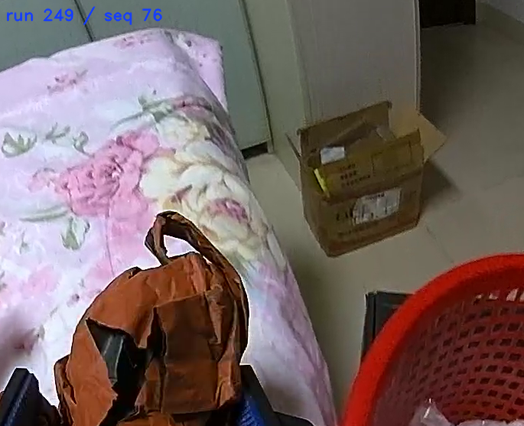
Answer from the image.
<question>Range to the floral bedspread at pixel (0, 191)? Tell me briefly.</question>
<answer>Its depth is about 288 mm.</answer>
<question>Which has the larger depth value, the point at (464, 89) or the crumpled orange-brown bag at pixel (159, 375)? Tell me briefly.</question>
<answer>Probably the point at (464, 89).</answer>
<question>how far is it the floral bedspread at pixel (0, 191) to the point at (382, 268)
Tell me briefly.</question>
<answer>I get 921 mm.</answer>
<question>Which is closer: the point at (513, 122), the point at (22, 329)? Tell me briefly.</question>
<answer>The point at (22, 329) is nearer the lens.</answer>
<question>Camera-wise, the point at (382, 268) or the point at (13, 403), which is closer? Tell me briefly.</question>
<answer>the point at (13, 403)</answer>
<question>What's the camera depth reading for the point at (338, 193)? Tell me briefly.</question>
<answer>Somewhere near 999 mm.</answer>
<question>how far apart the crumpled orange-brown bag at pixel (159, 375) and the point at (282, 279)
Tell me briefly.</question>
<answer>Roughly 144 mm.</answer>
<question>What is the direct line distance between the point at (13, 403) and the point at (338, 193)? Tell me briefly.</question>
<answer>Just about 944 mm.</answer>
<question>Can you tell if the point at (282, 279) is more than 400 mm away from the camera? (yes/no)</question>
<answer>No.</answer>
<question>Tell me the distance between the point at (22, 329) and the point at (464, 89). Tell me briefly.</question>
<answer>Estimated: 1743 mm.</answer>
